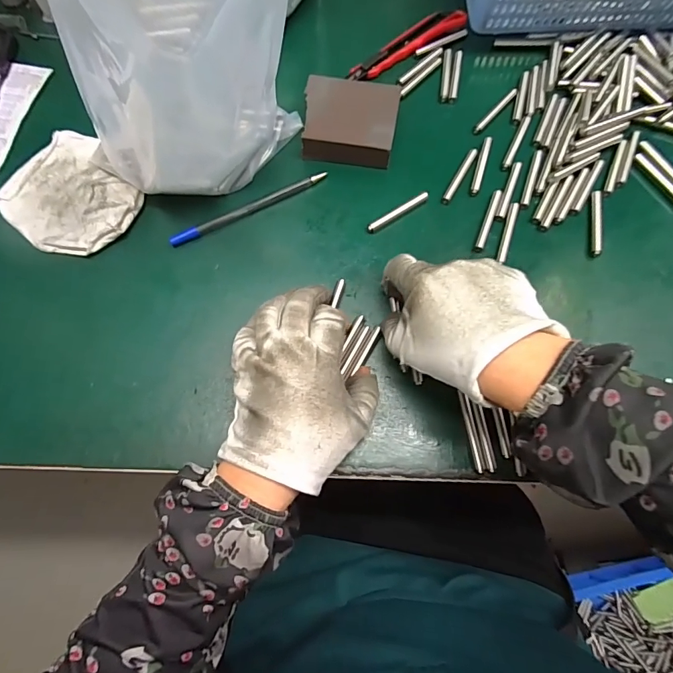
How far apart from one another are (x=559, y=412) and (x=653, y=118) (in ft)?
1.120

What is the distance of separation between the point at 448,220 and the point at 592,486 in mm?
233

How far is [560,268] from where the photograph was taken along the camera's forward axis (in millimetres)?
338

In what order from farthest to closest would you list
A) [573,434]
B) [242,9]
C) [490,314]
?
[242,9] > [490,314] > [573,434]

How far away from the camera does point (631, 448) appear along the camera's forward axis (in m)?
0.185

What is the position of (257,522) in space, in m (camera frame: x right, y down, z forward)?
(-0.045, 0.105, 0.234)

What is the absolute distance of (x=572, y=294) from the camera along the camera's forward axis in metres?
0.331

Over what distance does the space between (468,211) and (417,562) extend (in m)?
0.324

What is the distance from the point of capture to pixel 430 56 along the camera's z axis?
0.406 meters

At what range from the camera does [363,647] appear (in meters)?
0.261

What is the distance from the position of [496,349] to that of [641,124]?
1.044ft

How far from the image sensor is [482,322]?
0.745 feet

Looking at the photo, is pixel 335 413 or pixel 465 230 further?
pixel 465 230

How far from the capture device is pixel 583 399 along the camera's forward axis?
0.187m

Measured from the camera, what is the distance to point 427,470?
28.7cm

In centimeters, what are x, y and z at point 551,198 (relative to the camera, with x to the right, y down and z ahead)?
(17.9, -11.5, 35.5)

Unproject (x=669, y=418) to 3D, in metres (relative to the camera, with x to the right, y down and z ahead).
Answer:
(0.143, 0.035, 0.184)

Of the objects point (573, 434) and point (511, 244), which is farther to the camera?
point (511, 244)

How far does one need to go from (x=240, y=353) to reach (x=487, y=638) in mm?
255

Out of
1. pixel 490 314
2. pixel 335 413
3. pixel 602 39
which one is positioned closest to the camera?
pixel 490 314

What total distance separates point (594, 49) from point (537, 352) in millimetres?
359

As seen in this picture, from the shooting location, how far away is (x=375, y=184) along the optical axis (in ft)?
1.189

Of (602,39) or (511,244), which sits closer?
(511,244)
